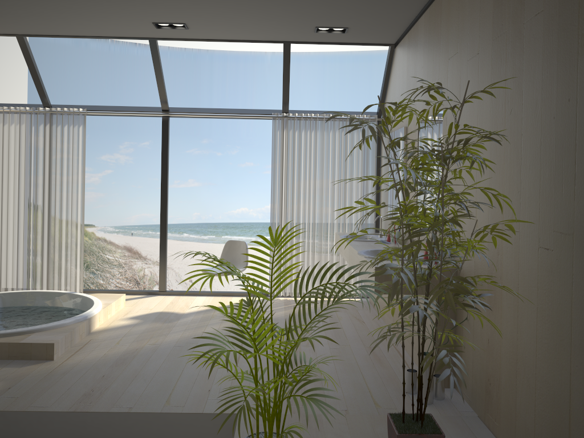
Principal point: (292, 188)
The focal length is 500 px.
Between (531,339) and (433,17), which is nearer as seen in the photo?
(531,339)

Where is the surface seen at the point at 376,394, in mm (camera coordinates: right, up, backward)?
(520, -1276, -3124)

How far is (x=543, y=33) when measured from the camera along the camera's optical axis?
2220mm

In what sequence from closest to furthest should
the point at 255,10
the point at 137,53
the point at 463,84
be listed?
the point at 463,84
the point at 255,10
the point at 137,53

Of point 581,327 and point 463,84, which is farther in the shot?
point 463,84

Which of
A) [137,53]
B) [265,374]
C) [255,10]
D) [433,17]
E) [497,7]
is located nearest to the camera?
[497,7]

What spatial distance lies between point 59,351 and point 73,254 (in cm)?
217

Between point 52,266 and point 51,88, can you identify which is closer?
point 52,266

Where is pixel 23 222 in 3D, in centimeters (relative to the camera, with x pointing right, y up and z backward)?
(-299, -38, -563)

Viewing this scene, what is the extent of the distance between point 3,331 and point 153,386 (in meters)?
1.40

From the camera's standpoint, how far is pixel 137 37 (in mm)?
5110

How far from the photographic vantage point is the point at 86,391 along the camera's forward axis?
3.09m

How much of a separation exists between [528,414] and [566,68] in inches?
60.3

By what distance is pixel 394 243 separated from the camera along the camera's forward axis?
15.0 ft

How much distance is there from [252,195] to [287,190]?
10.5m

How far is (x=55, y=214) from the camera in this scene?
5.63 meters

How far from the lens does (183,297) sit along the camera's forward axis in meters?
5.69

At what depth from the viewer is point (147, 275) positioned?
15567 mm

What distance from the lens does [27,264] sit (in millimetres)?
5687

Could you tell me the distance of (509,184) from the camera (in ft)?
8.31

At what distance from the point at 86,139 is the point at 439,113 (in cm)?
1314

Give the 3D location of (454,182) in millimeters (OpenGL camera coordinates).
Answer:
(1072, 43, -3325)

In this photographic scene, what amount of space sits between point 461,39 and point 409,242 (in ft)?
6.19
